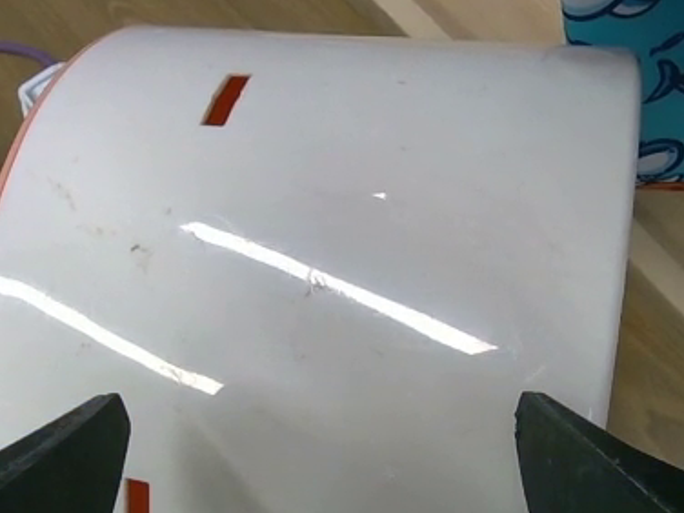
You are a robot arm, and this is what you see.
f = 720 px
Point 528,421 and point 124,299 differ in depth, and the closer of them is point 528,421.
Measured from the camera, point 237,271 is 17.5 centimeters away.
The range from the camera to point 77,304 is 18.5 centimeters.
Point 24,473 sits 10.1 centimeters from the camera.
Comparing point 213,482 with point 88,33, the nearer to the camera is point 213,482.
